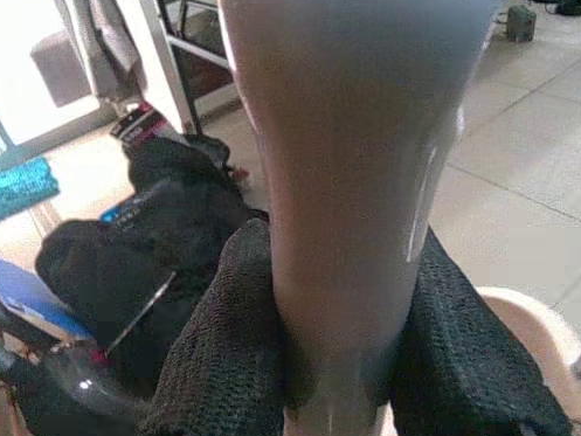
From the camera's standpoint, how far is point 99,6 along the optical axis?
61.40 inches

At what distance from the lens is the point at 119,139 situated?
1.163 meters

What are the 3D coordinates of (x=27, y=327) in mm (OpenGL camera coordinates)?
(-398, -166, -721)

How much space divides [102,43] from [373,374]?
1.830 meters

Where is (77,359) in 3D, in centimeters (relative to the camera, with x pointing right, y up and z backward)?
(-31.7, -21.1, -71.3)

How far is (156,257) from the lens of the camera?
2.607 feet

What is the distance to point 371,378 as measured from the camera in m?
0.070

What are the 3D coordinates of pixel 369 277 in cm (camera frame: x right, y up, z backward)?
(0.9, -0.7, -5.7)

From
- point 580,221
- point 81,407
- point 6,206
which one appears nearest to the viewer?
point 81,407

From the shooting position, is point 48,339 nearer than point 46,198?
Yes

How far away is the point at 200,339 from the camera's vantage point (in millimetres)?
63

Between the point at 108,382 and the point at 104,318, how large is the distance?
0.306 ft

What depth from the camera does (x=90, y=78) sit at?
5.517 feet

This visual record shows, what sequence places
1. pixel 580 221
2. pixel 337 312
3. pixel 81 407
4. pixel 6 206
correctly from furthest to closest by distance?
pixel 6 206 → pixel 580 221 → pixel 81 407 → pixel 337 312

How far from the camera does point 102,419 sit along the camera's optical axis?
2.243ft

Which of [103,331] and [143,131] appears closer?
[103,331]

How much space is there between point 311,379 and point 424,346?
0.66 inches

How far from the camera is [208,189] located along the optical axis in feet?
3.452

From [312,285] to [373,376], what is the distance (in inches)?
0.79

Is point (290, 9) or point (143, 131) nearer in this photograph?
point (290, 9)

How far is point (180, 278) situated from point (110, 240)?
0.494ft

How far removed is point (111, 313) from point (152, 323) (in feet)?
0.216

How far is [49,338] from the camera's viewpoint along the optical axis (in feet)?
2.377
